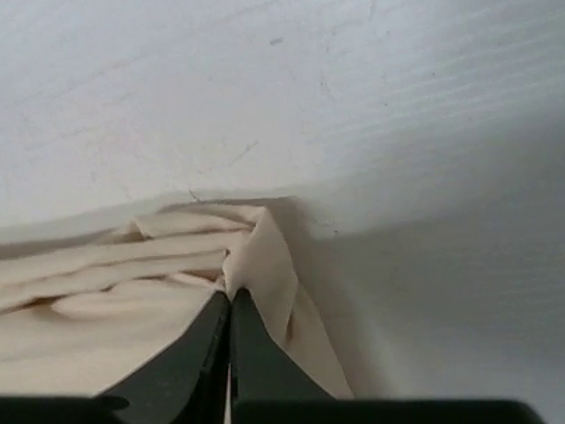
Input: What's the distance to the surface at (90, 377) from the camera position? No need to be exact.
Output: About 20 cm
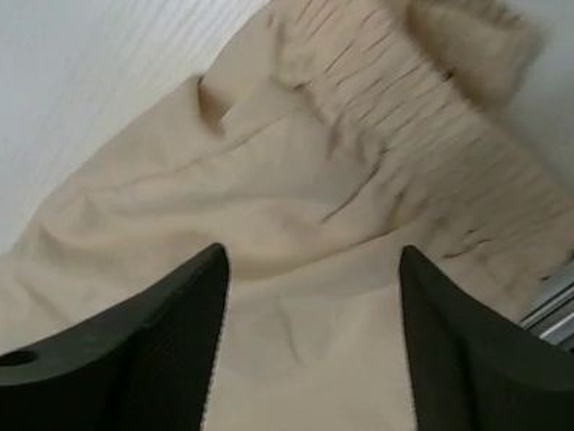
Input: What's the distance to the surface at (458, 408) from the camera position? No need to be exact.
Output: About 7 cm
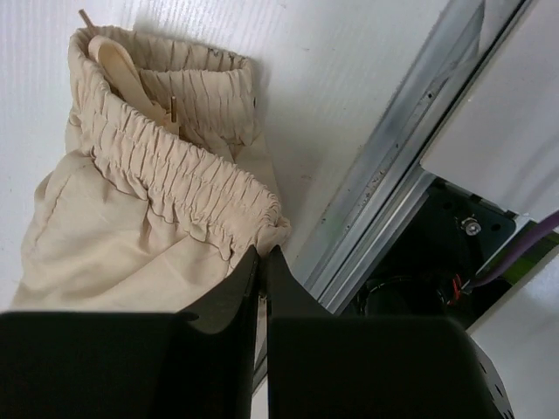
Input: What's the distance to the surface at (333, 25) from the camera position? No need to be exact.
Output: About 19 cm
